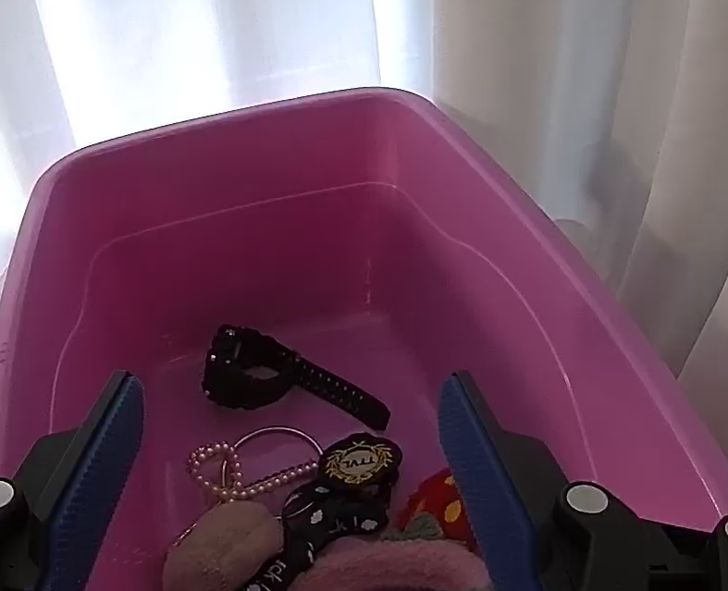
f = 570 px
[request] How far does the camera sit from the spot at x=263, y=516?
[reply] About 29.5 cm
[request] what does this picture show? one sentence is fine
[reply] it shows a gripper's fingers above a pink tub holding a black watch, beads and a few soft, colorful items, with light curtains behind.
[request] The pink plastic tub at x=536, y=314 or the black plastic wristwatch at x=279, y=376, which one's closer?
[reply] The pink plastic tub
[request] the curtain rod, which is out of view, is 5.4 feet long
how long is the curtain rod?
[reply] 5.4 feet
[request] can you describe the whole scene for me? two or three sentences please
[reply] a gripper with two blue-padded fingers is reaching over a pink plastic tub. inside are a black wristwatch, a string of pearl-like beads, a thin metal ring, a black strap with white print and some soft plush-looking items in pink and red. pale curtains hang behind the tub with light coming through them.
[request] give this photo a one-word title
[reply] trinkets
